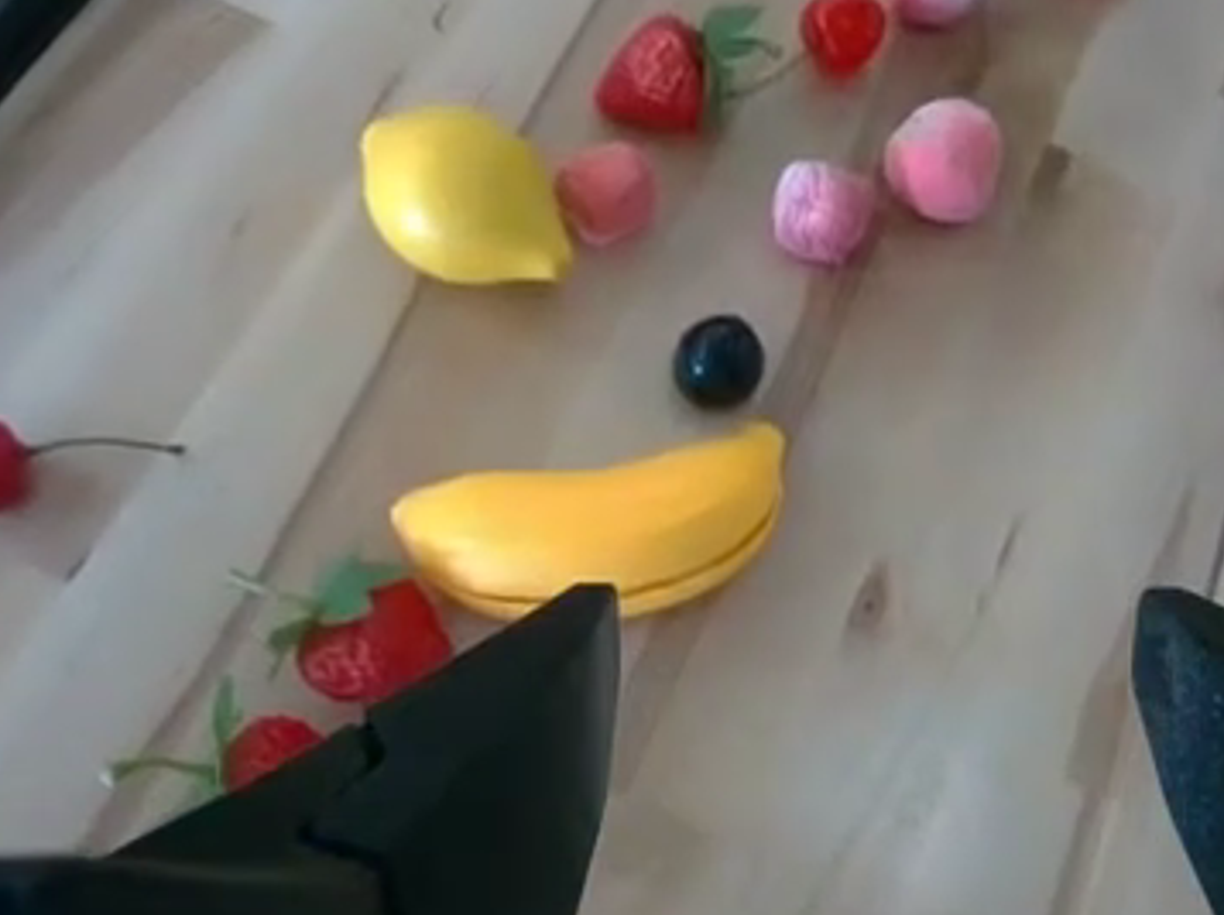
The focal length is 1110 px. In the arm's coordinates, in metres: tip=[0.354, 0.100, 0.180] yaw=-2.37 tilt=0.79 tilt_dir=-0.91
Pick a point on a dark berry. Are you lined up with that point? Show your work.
Dark berry: pixel (718, 358)
Where the gripper would land if it went straight down: (750, 818)
Error right in the image: about -0.012 m
Error up in the image: about 0.109 m
Image right, in the arm's axes = (cos(yaw), sin(yaw)) = (cos(-2.37), sin(-2.37)) = (-0.717, -0.697)
Image up, in the arm's axes = (-sin(yaw), cos(yaw)) = (0.697, -0.717)
Move = error right * image right + error up * image up = -0.012 * (-0.717, -0.697) + 0.109 * (0.697, -0.717) = (0.085, -0.070) m
Target = tip + move = (0.354, 0.100) + (0.085, -0.070) = (0.439, 0.030) m
Distance to move = sqrt(0.085^2 + (-0.070)^2) = 0.110 m
Lined up (within 0.02 m)? 0.110 >= 0.02, so no
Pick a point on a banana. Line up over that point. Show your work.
Banana: pixel (591, 526)
Where the gripper would land if it went straight down: (750, 818)
Error right in the image: about -0.040 m
Error up in the image: about 0.060 m
Image right, in the arm's axes = (cos(yaw), sin(yaw)) = (cos(-2.37), sin(-2.37)) = (-0.717, -0.697)
Image up, in the arm's axes = (-sin(yaw), cos(yaw)) = (0.697, -0.717)
Move = error right * image right + error up * image up = -0.040 * (-0.717, -0.697) + 0.060 * (0.697, -0.717) = (0.070, -0.015) m
Target = tip + move = (0.354, 0.100) + (0.070, -0.015) = (0.424, 0.085) m
Distance to move = sqrt(0.070^2 + (-0.015)^2) = 0.072 m
Already lined up (within 0.02 m)? 0.072 >= 0.02, so no
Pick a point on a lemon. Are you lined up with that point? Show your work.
Lemon: pixel (464, 193)
Where the gripper would land if it went straight down: (750, 818)
Error right in the image: about -0.076 m
Error up in the image: about 0.141 m
Image right, in the arm's axes = (cos(yaw), sin(yaw)) = (cos(-2.37), sin(-2.37)) = (-0.717, -0.697)
Image up, in the arm's axes = (-sin(yaw), cos(yaw)) = (0.697, -0.717)
Move = error right * image right + error up * image up = -0.076 * (-0.717, -0.697) + 0.141 * (0.697, -0.717) = (0.153, -0.048) m
Target = tip + move = (0.354, 0.100) + (0.153, -0.048) = (0.507, 0.052) m
Distance to move = sqrt(0.153^2 + (-0.048)^2) = 0.160 m
Lined up (within 0.02 m)? 0.160 >= 0.02, so no
